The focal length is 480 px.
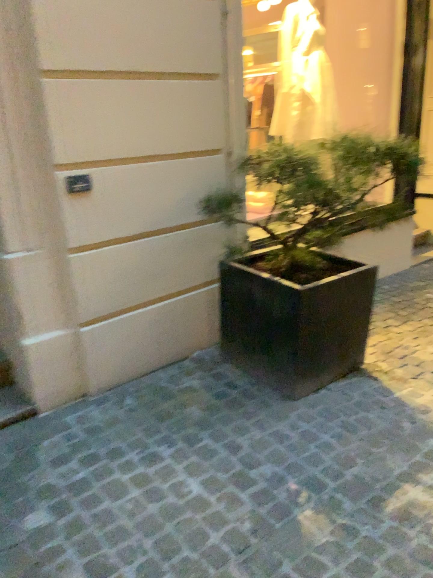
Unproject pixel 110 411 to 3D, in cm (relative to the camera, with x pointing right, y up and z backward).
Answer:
(-51, -62, -234)

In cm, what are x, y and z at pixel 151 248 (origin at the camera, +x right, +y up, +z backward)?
(-34, 18, -254)

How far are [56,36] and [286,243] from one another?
4.50ft

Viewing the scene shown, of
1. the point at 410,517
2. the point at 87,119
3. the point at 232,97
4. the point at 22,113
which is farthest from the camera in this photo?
the point at 232,97

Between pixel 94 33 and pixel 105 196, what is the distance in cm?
70

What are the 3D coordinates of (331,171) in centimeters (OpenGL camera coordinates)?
(60, 57, -247)

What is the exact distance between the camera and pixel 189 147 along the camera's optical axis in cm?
257

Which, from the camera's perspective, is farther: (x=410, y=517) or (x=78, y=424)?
(x=78, y=424)

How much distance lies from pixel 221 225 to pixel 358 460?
1.46 meters

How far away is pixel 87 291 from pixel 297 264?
1.05m

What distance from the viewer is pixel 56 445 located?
2.09 metres

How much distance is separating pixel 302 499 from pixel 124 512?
0.65 metres

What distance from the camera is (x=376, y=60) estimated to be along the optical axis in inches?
162

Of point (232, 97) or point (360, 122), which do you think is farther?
point (360, 122)

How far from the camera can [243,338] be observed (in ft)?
8.52

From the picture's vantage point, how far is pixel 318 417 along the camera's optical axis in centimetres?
227

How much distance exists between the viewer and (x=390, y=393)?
249 centimetres

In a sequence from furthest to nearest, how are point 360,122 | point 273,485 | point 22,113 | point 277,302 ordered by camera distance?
point 360,122 > point 277,302 > point 22,113 > point 273,485

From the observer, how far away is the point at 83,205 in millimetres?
2232

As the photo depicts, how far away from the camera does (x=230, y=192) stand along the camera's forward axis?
9.25 feet

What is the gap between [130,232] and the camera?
2436mm

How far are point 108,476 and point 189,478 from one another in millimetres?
320

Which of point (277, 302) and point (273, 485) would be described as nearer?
point (273, 485)
